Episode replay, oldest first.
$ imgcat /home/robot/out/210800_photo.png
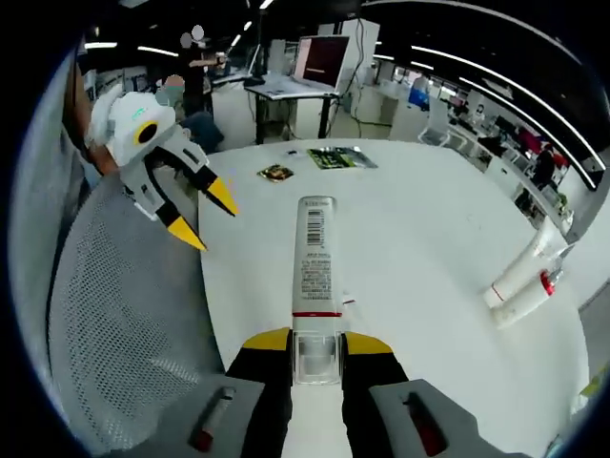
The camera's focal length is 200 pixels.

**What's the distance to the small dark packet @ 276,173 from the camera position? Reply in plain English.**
From the viewpoint of this photo, the small dark packet @ 276,173 is 16 inches away.

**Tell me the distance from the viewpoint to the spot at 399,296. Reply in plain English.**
The distance from the camera to the spot at 399,296 is 10 inches.

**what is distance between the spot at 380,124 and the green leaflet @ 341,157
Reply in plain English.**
The distance from the spot at 380,124 to the green leaflet @ 341,157 is 145 inches.

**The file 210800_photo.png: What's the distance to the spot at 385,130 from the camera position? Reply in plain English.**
The range from the camera to the spot at 385,130 is 124 inches.

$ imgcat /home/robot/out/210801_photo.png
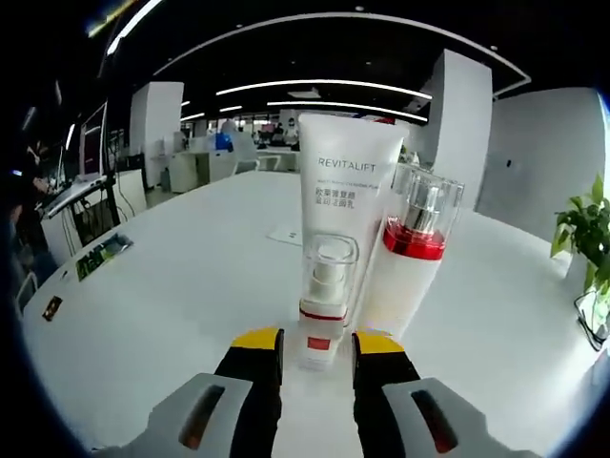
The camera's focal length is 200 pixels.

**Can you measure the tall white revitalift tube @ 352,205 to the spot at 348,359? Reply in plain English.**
The tall white revitalift tube @ 352,205 and the spot at 348,359 sit about 6 inches from each other.

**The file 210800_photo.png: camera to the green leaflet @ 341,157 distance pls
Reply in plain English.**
Seen from the camera, the green leaflet @ 341,157 lies at a depth of 19 inches.

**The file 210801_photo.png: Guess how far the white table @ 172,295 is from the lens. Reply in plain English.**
The white table @ 172,295 lies at roughly 8 inches from the camera.

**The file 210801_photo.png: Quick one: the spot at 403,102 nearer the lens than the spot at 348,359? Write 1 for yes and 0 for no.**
0

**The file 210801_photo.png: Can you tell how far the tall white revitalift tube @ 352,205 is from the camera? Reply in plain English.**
The distance between the lens and the tall white revitalift tube @ 352,205 is 4 inches.

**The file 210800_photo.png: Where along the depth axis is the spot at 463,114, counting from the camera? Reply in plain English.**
The scene depth at the spot at 463,114 is 127 inches.

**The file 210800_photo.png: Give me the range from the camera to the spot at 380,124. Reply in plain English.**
From the lens, the spot at 380,124 is about 132 inches away.

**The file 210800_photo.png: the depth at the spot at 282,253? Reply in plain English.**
Along the camera's viewing axis, the spot at 282,253 is 11 inches out.

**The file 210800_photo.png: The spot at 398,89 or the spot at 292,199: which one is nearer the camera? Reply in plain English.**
Of the spot at 398,89 and the spot at 292,199, the one in front from the camera's view is the spot at 292,199.

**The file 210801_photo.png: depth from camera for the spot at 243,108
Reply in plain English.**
The distance from the camera to the spot at 243,108 is 178 inches.

